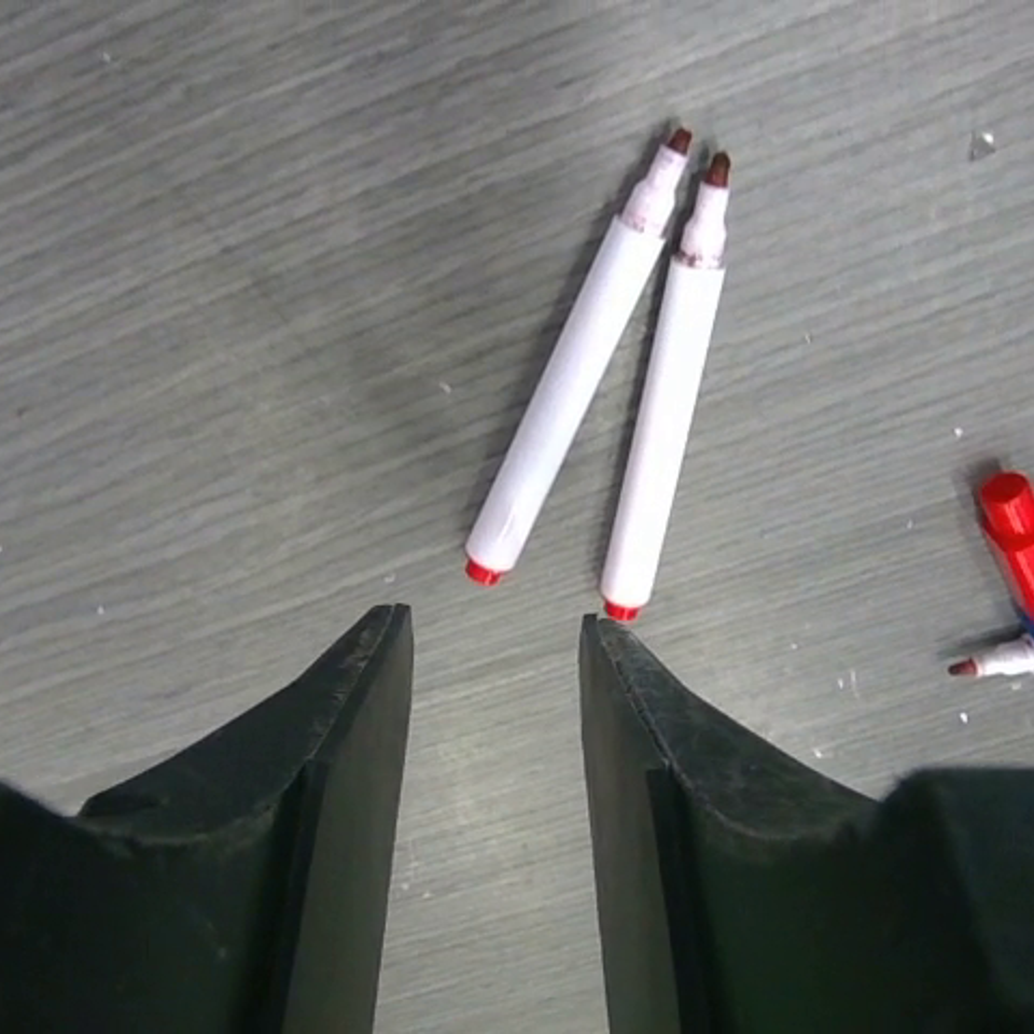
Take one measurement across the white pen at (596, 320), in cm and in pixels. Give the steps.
Physical span ≈ 8.5 cm
Edge pixels: (476, 581), (685, 130)
Span in pixels = √((685 - 476)² + (581 - 130)²) = 497 px
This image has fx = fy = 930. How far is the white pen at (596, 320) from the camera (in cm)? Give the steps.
Depth = focal length × physical span / span in pixels = 930 × 8.5 / 497 = 15.9 cm
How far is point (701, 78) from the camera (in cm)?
13.9
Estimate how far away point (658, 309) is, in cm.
15.7
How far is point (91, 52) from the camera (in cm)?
13.2
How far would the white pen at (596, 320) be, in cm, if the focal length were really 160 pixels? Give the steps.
Depth = focal length × physical span / span in pixels = 160 × 8.5 / 497 = 2.7 cm
